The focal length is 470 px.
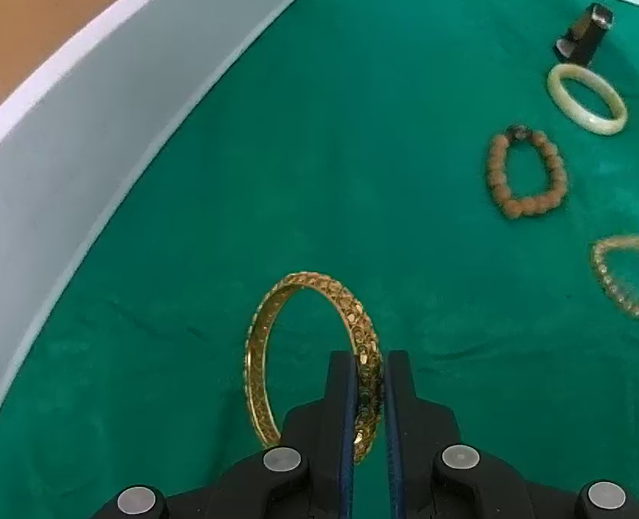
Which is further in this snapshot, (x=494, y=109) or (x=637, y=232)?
(x=494, y=109)

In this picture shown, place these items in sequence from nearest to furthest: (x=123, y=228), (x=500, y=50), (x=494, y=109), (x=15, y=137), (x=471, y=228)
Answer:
(x=15, y=137) < (x=123, y=228) < (x=471, y=228) < (x=494, y=109) < (x=500, y=50)

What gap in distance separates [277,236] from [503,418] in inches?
5.69

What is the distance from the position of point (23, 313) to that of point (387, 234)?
18.7cm

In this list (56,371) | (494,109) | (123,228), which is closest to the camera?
(56,371)

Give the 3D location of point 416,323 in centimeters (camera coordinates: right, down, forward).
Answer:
(4.7, 3.1, 22.7)

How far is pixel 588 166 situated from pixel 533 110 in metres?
0.06

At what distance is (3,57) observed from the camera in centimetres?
28.1

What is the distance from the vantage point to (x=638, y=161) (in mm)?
316

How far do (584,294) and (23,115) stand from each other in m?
0.29

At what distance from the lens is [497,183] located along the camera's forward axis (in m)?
0.27

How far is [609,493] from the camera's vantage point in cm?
6.2

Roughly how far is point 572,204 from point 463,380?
0.15 meters

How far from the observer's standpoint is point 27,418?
17.9cm

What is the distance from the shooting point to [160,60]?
8.42 inches

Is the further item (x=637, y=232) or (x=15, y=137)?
(x=637, y=232)

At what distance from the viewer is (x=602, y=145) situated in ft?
1.04

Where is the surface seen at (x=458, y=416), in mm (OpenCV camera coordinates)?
(63, 73, 205)

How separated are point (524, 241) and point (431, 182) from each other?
6.6 cm

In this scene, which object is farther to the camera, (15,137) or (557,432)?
(557,432)

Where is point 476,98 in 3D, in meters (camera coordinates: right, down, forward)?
(0.114, -0.118, 0.320)

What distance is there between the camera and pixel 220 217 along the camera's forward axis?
0.800ft

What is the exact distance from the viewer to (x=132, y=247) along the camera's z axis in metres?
0.23
